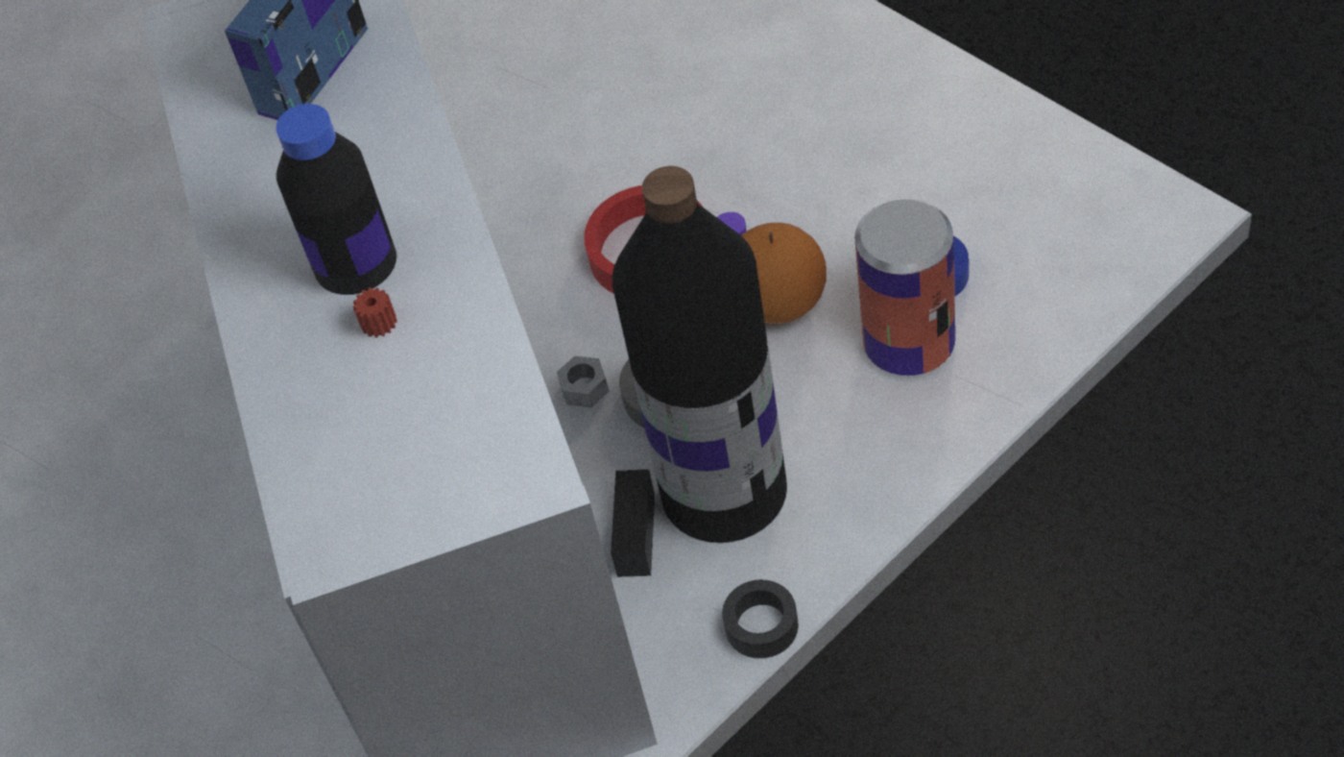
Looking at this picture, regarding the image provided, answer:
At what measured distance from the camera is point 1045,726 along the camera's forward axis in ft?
6.988

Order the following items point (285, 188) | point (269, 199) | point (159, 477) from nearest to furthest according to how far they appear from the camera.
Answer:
point (285, 188) → point (269, 199) → point (159, 477)

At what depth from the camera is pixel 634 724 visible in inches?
50.24

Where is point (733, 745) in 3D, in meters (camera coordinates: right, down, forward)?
(0.065, 0.387, 2.161)

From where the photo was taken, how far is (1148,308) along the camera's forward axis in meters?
1.465

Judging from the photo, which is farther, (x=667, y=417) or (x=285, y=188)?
(x=667, y=417)

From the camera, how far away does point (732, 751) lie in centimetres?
215.7

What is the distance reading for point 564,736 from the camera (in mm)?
1259

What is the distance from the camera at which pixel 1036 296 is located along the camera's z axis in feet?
4.868

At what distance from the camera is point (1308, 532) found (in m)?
2.230

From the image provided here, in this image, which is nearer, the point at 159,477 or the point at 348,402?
the point at 348,402

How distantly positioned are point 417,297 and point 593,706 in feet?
0.891

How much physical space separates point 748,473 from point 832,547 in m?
0.089

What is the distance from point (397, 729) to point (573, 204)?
53.2cm

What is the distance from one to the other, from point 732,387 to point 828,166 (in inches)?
14.80

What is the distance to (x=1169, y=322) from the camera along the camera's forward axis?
2.424 meters

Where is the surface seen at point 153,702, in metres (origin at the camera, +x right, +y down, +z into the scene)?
(-0.347, 0.216, 1.369)
